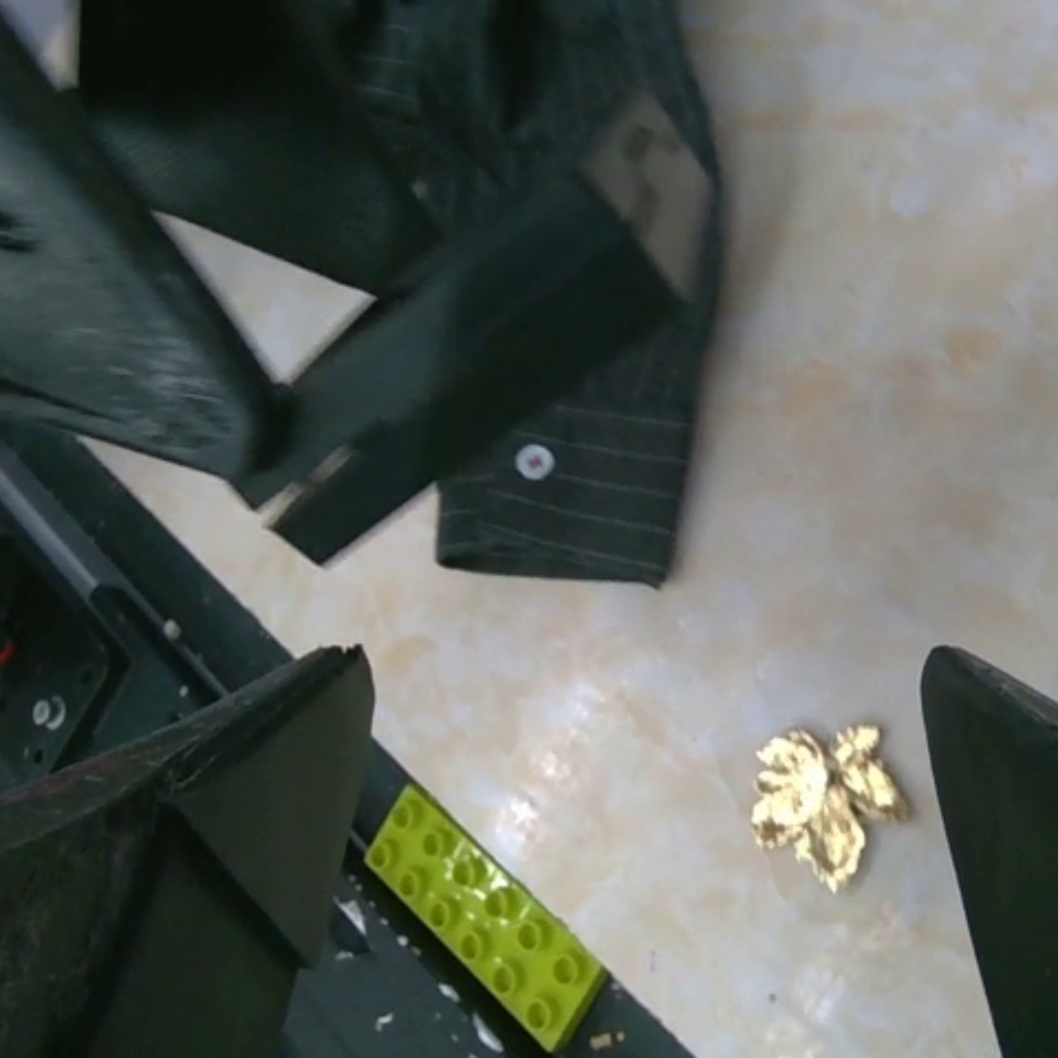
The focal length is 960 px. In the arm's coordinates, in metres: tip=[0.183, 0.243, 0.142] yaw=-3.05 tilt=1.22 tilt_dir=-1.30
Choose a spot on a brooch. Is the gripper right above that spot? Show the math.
Brooch: pixel (825, 803)
Where the gripper would land: (853, 742)
Offset right in the image ≈ -0.009 m
Offset up in the image ≈ -0.016 m
Image right, in the arm's axes = (cos(yaw), sin(yaw)) = (cos(-3.05), sin(-3.05)) = (-0.996, -0.091)
Image up, in the arm's axes = (-sin(yaw), cos(yaw)) = (0.091, -0.996)
Move = offset right × image right + offset up × image up = -0.009 × (-0.996, -0.091) + (-0.016) × (0.091, -0.996) = (0.008, 0.017) m
Target = tip + move = (0.183, 0.243) + (0.008, 0.017) = (0.191, 0.260) m
Distance to move = √(0.008² + 0.017²) = 0.019 m
Lined up (within 0.02 m)? 0.019 < 0.02, so yes
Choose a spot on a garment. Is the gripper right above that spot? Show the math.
Garment: pixel (607, 499)
Where the gripper would land: (853, 742)
Offset right in the image ≈ -0.072 m
Offset up in the image ≈ 0.078 m
Image right, in the arm's axes = (cos(yaw), sin(yaw)) = (cos(-3.05), sin(-3.05)) = (-0.996, -0.091)
Image up, in the arm's axes = (-sin(yaw), cos(yaw)) = (0.091, -0.996)
Move = offset right × image right + offset up × image up = -0.072 × (-0.996, -0.091) + 0.078 × (0.091, -0.996) = (0.079, -0.071) m
Target = tip + move = (0.183, 0.243) + (0.079, -0.071) = (0.262, 0.172) m
Distance to move = √(0.079² + (-0.071)²) = 0.106 m
Lined up (within 0.02 m)? 0.106 ≥ 0.02, so no
